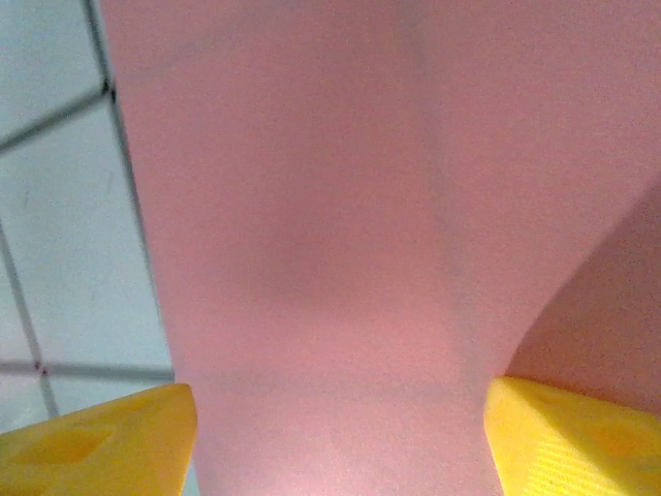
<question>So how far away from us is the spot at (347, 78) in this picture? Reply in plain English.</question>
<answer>The spot at (347, 78) appears at a camera distance of 9.4 centimetres.</answer>
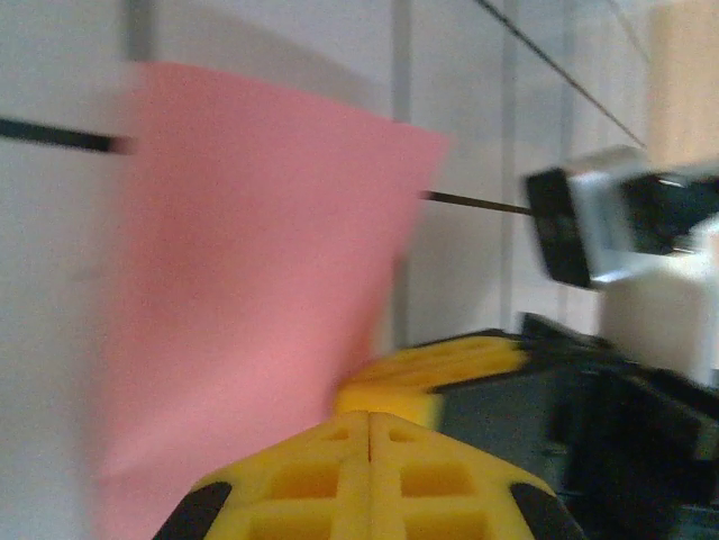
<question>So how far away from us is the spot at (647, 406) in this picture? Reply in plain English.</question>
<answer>The spot at (647, 406) appears at a camera distance of 12.3 centimetres.</answer>
